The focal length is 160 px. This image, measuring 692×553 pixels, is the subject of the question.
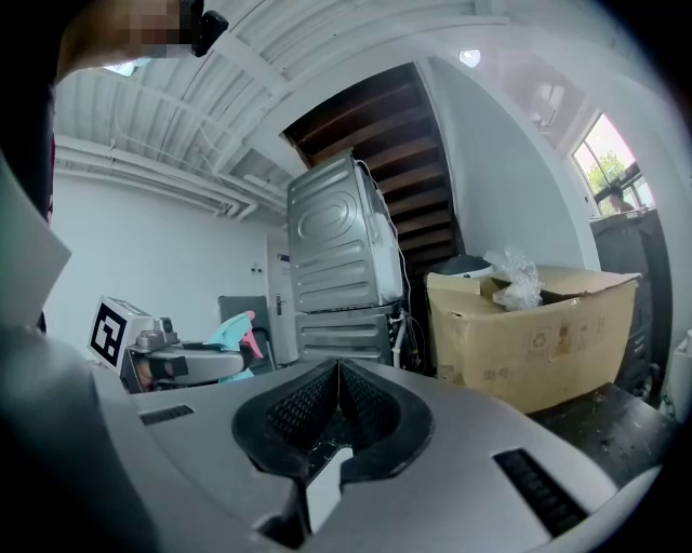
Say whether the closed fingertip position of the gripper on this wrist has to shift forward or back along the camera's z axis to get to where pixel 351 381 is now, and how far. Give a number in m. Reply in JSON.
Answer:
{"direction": "back", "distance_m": 0.019}

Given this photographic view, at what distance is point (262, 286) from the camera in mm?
2230

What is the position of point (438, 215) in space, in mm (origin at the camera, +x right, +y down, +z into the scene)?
(1077, -692, 1682)

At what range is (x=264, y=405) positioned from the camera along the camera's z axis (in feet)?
0.163

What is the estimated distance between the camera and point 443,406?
47 millimetres

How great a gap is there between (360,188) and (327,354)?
0.820 metres

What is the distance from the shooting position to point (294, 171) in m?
1.540

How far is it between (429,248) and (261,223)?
2.544 metres

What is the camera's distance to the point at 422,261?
2.135 metres

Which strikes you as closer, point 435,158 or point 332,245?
point 332,245

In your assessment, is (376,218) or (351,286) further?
(376,218)

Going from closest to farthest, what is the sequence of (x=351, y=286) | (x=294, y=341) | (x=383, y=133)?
(x=351, y=286) → (x=383, y=133) → (x=294, y=341)

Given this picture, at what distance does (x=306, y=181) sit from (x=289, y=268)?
6.643 feet

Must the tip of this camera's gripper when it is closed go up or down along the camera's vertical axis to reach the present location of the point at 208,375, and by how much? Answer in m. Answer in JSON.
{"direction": "down", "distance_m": 0.046}

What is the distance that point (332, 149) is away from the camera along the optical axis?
4.356 feet

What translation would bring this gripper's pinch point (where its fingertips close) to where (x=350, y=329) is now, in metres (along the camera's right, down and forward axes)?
(0.031, 0.184, 0.578)

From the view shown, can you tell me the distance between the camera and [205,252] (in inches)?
63.52

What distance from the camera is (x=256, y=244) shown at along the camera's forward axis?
2249 mm

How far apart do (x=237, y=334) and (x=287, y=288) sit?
2.585 metres

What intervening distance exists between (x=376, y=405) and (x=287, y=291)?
8.954 feet

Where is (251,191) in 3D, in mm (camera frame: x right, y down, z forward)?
(-1076, -958, 1605)

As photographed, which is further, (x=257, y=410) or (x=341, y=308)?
(x=341, y=308)

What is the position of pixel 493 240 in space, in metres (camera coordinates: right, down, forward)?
(1.149, -0.271, 0.997)

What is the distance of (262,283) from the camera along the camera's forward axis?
223.9cm

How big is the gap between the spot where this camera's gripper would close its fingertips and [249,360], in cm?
11.9

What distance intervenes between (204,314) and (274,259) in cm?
130.2

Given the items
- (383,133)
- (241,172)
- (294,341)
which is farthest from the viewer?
(294,341)
